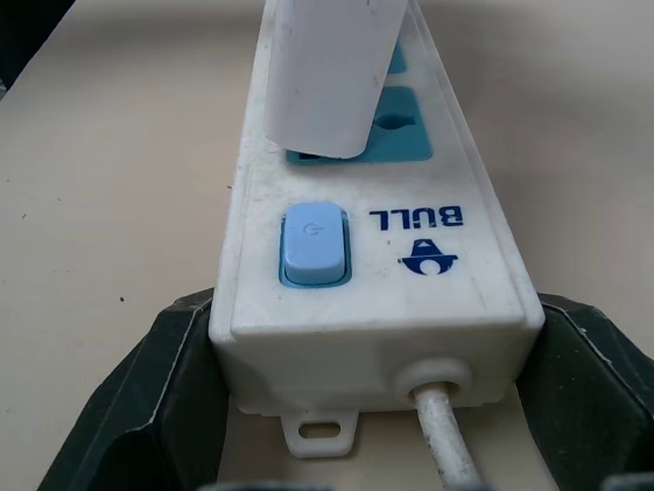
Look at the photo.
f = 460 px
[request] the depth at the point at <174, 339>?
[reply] Approximately 7.1 cm.
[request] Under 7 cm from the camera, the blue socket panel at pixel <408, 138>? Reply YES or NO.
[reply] NO
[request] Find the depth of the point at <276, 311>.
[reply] The point at <276, 311> sits about 7.5 cm away.
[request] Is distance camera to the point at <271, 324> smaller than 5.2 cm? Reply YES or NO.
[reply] NO
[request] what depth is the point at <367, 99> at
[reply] Around 9.0 cm.
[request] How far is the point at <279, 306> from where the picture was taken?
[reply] That's 7.6 cm.
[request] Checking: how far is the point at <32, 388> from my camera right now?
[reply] Estimated at 10.3 cm.
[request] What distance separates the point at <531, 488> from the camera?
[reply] 8.6 cm, roughly.
